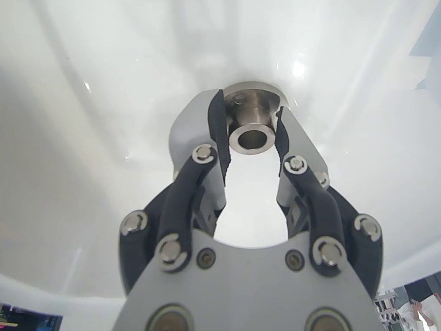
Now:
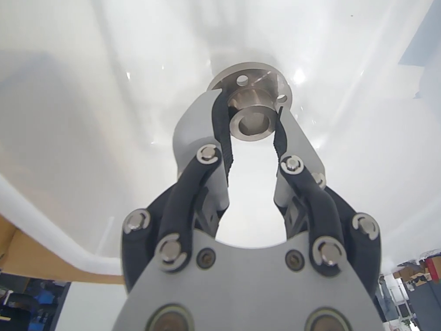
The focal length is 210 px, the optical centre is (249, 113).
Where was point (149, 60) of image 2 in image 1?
[111, 63]
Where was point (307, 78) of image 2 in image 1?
[304, 76]
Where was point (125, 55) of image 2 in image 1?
[82, 59]
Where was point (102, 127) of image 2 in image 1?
[70, 142]
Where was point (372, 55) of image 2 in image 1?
[378, 46]
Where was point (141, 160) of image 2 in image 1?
[120, 175]
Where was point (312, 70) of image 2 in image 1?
[308, 68]
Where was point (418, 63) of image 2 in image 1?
[430, 54]
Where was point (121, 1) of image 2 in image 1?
out of view
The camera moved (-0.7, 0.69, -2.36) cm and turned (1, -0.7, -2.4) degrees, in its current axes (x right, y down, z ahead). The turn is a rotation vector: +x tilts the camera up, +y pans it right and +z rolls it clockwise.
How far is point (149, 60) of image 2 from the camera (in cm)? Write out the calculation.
Same point in image 1: (111, 63)
Lens distortion: small
With the camera's turn undone = (111, 63) rotated by (-1, 0.7, 2.4) degrees = (117, 62)
Shift in x = 117 - 149 = -32 px
Pixels from centre = 117 - 249 = -132 px
Depth = (focal length * move right - pixels from centre * move ahead) / shift = (210 * (-0.7) - (-132) * (-2.36)) / (-32) = (-147 - 311.52) / (-32) = -458.52 / (-32) = 14.3 cm
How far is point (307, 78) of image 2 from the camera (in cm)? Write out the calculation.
Same point in image 1: (304, 76)
Lens distortion: small
With the camera's turn undone = (304, 76) rotated by (-1, 0.7, 2.4) degrees = (308, 82)
Shift in y = 82 - 78 = 4 px, too small to triangulate
Depth: about 15.5 cm
